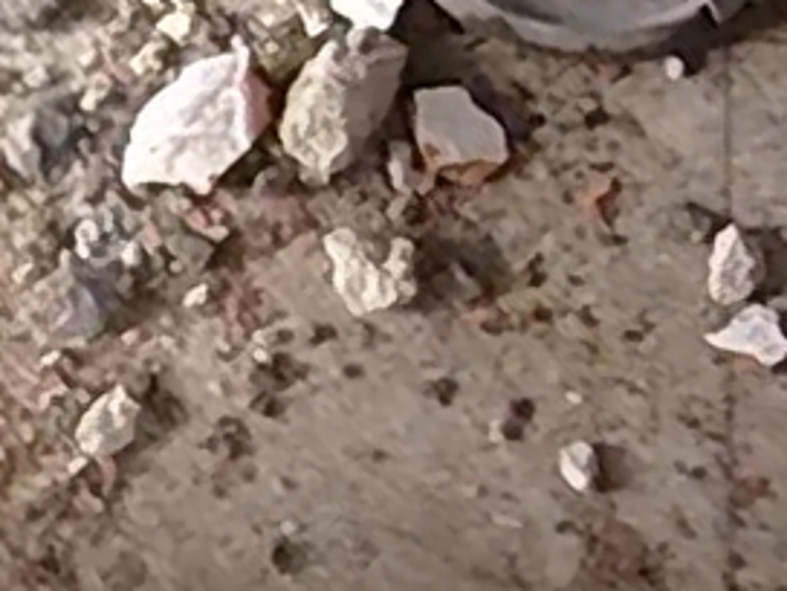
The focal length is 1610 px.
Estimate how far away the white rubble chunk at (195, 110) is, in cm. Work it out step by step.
Edges: (252, 56), (124, 185)
Physical span: about 6.7 cm
Span in pixels = sqrt((252 - 124)^2 + (185 - 56)^2) = 182 px
Distance from the camera = focal length * physical span / span in pixels = 1610 * 6.7 / 182 = 59.3 cm
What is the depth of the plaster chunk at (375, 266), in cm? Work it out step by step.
Edges: (329, 271), (416, 271)
Physical span: about 3.2 cm
Span in pixels = 416 - 329 = 87 px
Distance from the camera = focal length * physical span / span in pixels = 1610 * 3.2 / 87 = 59.2 cm
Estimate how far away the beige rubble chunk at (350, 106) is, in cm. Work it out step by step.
Edges: (394, 38), (301, 178)
Physical span: about 6.2 cm
Span in pixels = sqrt((394 - 301)^2 + (178 - 38)^2) = 168 px
Distance from the camera = focal length * physical span / span in pixels = 1610 * 6.2 / 168 = 59.4 cm
